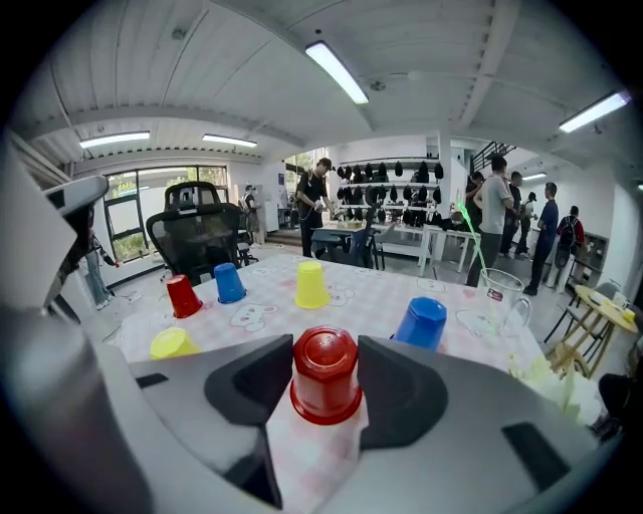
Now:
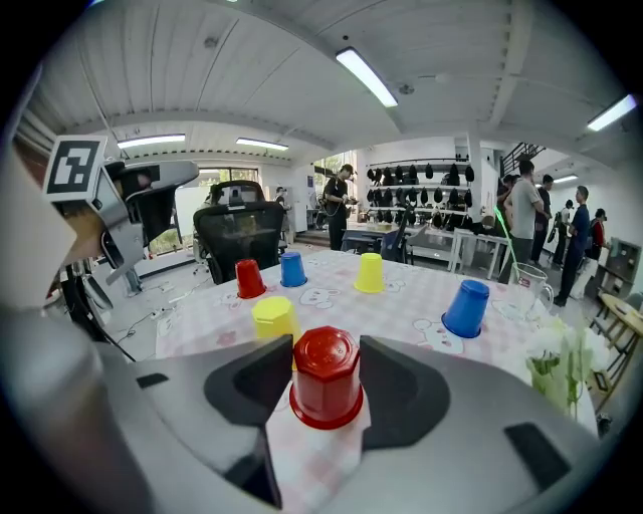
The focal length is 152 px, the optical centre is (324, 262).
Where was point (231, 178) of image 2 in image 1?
[197, 176]
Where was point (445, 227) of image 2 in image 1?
[414, 223]
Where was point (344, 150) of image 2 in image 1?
[315, 147]
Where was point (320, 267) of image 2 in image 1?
[268, 276]
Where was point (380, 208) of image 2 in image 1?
[350, 206]
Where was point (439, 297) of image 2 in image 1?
[392, 310]
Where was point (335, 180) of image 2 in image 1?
[308, 177]
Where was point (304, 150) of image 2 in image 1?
[274, 147]
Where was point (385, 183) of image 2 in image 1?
[355, 181]
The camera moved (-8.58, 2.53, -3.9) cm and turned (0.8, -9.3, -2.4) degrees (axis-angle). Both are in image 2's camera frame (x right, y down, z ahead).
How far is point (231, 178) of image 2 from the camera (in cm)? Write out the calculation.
Same point in image 1: (197, 176)
Lens distortion: too large to triangulate
Depth by eye ≈ 384.3 cm
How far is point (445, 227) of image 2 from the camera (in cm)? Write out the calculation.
Same point in image 1: (414, 223)
Lens distortion: too large to triangulate
Depth by eye ≈ 221.7 cm
